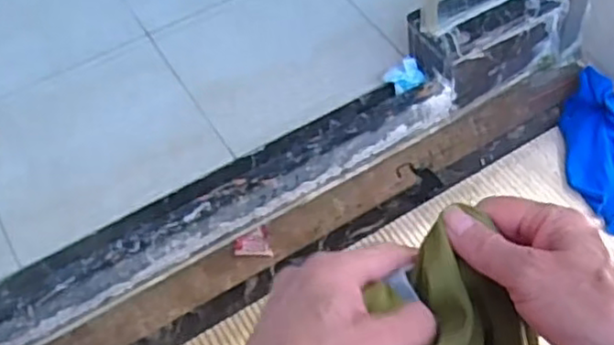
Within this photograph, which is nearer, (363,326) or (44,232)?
(363,326)

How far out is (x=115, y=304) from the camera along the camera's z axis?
33.56 inches

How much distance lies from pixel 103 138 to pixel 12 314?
0.322 metres

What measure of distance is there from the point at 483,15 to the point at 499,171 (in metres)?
0.217

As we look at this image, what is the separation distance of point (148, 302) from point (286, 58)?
445mm

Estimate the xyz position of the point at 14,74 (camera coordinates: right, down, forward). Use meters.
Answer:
(-0.447, -0.148, 1.161)

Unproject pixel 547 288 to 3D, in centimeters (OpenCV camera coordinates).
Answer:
(10.2, 4.9, 27.8)

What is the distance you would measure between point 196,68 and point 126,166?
206 millimetres

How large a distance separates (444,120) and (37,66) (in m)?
0.650

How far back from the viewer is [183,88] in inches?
42.39

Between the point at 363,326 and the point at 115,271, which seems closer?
the point at 363,326

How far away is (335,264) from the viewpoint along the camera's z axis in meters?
0.315

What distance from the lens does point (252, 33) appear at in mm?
1153

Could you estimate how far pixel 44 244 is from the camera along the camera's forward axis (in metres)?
0.914

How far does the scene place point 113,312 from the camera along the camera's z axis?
850 millimetres

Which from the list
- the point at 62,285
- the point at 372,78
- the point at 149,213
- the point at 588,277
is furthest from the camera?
the point at 372,78

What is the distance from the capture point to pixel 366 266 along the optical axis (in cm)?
32.7

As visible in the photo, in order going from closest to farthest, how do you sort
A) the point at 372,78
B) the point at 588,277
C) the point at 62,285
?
the point at 588,277 → the point at 62,285 → the point at 372,78

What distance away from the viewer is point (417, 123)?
937mm

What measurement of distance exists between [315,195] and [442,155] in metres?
0.181

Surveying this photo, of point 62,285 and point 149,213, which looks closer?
point 62,285

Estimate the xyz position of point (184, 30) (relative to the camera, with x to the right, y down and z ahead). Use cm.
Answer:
(-19.2, -22.7, 117.6)

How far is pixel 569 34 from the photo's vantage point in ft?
3.194
